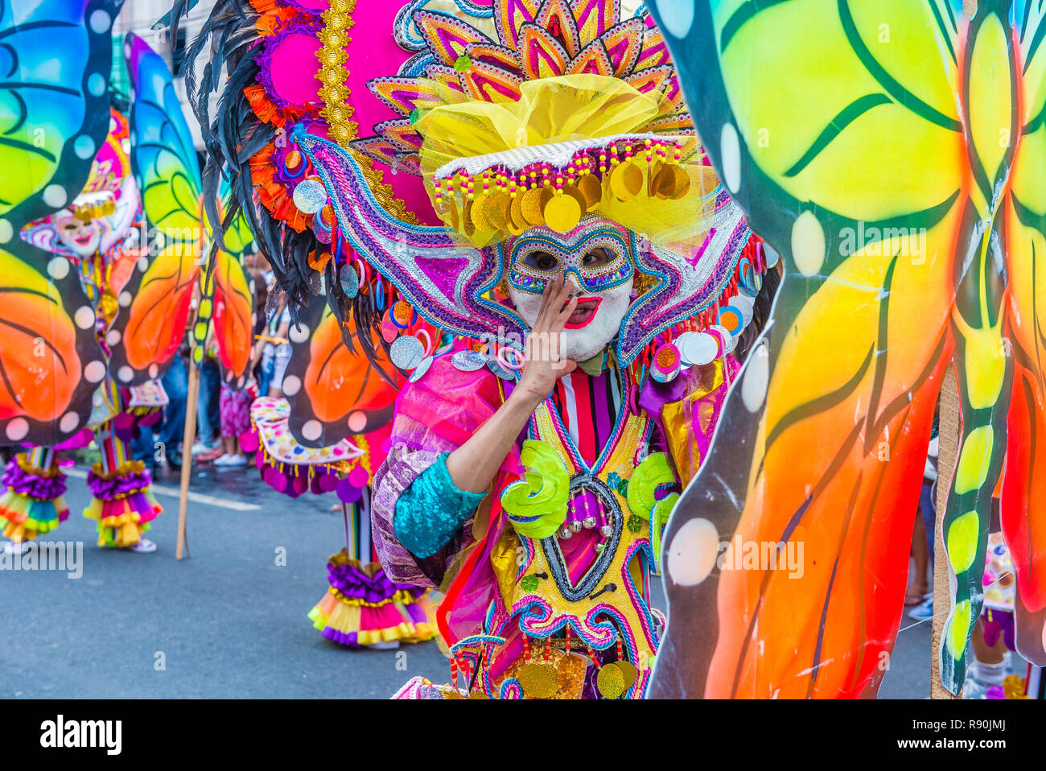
- the green ruffled ornament at (648, 499) real-world length: 0.18 meters
- the beaded eye mask at (571, 257) depth: 2.28 meters
- estimated 3D distance, the beaded eye mask at (571, 257) to the green ruffled ornament at (648, 499): 0.39 meters
